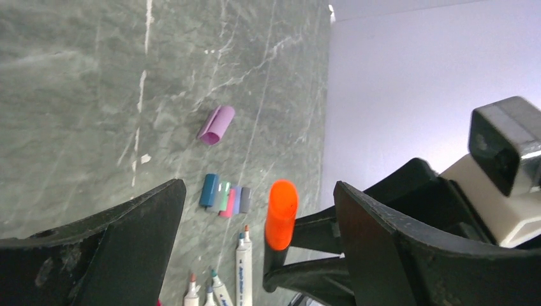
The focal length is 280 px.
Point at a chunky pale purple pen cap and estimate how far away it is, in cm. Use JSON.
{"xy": [219, 120], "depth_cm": 25.5}
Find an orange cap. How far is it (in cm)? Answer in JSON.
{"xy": [281, 213], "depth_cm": 14.5}
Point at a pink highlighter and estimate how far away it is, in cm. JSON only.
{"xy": [226, 213], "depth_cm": 28.9}
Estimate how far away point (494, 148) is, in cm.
14.8
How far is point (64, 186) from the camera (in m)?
0.15
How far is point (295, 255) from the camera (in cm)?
55.3
